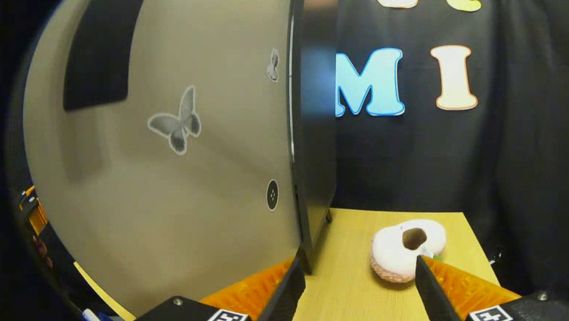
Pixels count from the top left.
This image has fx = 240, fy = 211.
Is the butterfly sticker @ (176, 123) in excess of 0.1 m from the lens? True or false?
Answer:
true
Looking at this photo, what's the depth of point (359, 61)?
Answer:
approx. 0.78 m
Estimate depth: point (432, 24).
Answer:
approx. 0.65 m
From the camera's point of view, is point (245, 154) more than 0.1 m away? True or false?
Answer:
true
